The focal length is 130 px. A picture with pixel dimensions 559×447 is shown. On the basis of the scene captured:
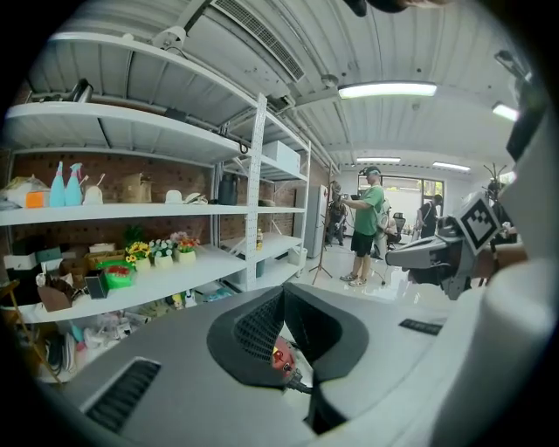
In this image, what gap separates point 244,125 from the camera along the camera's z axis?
113.4 centimetres

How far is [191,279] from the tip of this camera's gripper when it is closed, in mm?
798

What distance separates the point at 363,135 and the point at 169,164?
362.3 centimetres

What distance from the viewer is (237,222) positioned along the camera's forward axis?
1648mm

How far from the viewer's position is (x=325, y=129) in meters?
2.524

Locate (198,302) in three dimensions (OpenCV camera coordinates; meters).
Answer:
(-0.704, 0.692, 0.933)

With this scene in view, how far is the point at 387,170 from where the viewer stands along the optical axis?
157.65 inches

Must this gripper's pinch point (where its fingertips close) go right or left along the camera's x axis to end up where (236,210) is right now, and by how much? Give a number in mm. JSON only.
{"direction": "left", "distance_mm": 298}

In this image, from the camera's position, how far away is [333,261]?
2544mm

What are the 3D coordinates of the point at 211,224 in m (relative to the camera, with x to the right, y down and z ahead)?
(-0.708, 0.025, 1.277)

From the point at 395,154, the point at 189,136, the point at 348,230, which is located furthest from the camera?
the point at 348,230

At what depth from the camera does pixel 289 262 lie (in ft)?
6.501

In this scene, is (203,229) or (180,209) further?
(203,229)

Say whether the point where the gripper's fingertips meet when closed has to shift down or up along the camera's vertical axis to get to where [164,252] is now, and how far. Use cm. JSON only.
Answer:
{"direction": "down", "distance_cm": 13.9}

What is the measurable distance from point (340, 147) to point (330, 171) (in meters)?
2.069

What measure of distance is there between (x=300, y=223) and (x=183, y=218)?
2081 mm

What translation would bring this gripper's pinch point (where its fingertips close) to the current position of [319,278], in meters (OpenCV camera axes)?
(0.584, 0.801, 1.787)

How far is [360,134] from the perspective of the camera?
97.07 inches

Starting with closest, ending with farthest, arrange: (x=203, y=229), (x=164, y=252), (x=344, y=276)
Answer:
(x=164, y=252), (x=203, y=229), (x=344, y=276)

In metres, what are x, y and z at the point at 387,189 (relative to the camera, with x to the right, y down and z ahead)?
(4.081, -1.279, 4.185)

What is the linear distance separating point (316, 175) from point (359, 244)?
266.0cm

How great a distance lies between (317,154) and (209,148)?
9.910ft

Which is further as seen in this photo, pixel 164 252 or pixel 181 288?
pixel 164 252

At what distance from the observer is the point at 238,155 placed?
90.7 cm

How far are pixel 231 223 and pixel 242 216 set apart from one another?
7.53 inches

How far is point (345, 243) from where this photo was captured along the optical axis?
3.965 meters
